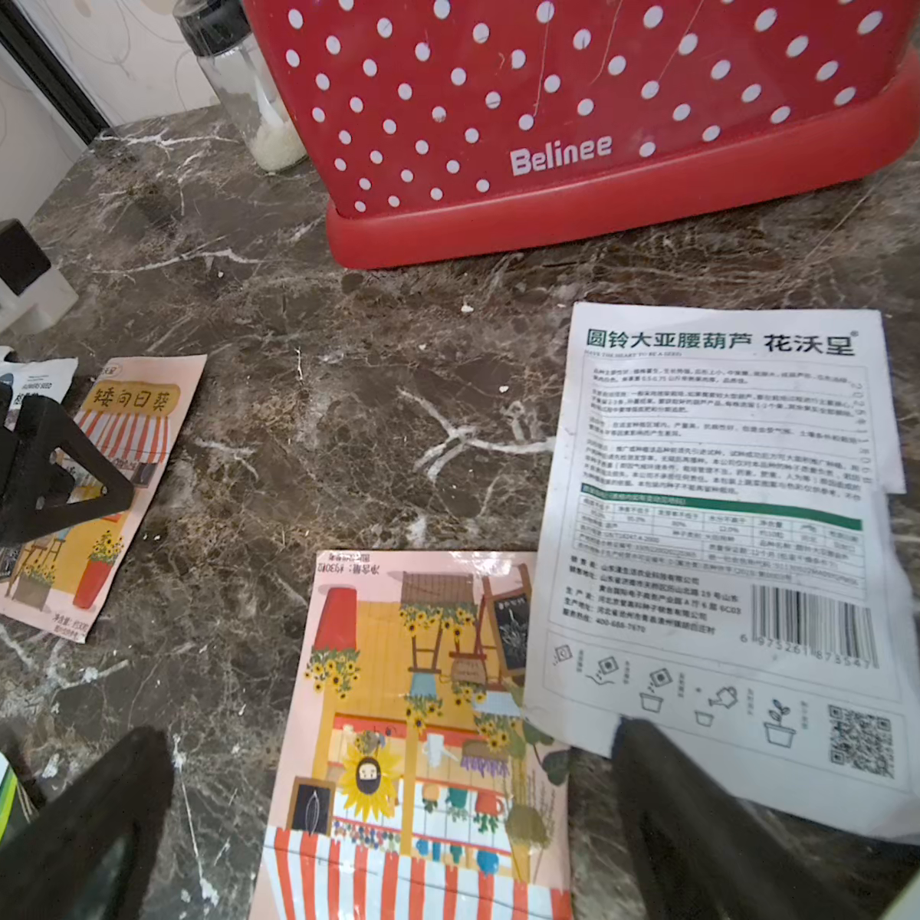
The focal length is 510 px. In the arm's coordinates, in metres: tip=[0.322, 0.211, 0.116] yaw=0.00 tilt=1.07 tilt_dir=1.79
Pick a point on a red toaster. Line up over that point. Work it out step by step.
Red toaster: at (501, 126)
Spot straight below the gripper: (499, 778)
Gap right in the image: about 0.040 m
Gap up in the image: about 0.226 m
Image right, in the arm's axes = (cos(yaw), sin(yaw)) = (cos(0.00), sin(0.00)) = (1.000, 0.000)
Image up, in the arm's axes = (-sin(yaw), cos(yaw)) = (0.000, 1.000)
Move = gap right * image right + gap up * image up = 0.040 * (1.000, 0.000) + 0.226 * (0.000, 1.000) = (0.040, 0.226) m
New position = tip + move = (0.322, 0.211) + (0.040, 0.226) = (0.362, 0.437) m
Length of the move = sqrt(0.040^2 + 0.226^2) = 0.230 m
Already lined up (within 0.02 m)? 0.230 >= 0.02, so no
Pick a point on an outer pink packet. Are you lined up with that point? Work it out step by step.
Outer pink packet: at (47, 583)
Spot straight below the gripper: (499, 778)
Gap right in the image: about -0.254 m
Gap up in the image: about 0.094 m
Image right, in the arm's axes = (cos(yaw), sin(yaw)) = (cos(0.00), sin(0.00)) = (1.000, 0.000)
Image up, in the arm's axes = (-sin(yaw), cos(yaw)) = (0.000, 1.000)
Move = gap right * image right + gap up * image up = -0.254 * (1.000, 0.000) + 0.094 * (0.000, 1.000) = (-0.254, 0.094) m
New position = tip + move = (0.322, 0.211) + (-0.254, 0.094) = (0.068, 0.305) m
Length of the move = sqrt((-0.254)^2 + 0.094^2) = 0.271 m
Lined up (within 0.02 m)? 0.271 >= 0.02, so no
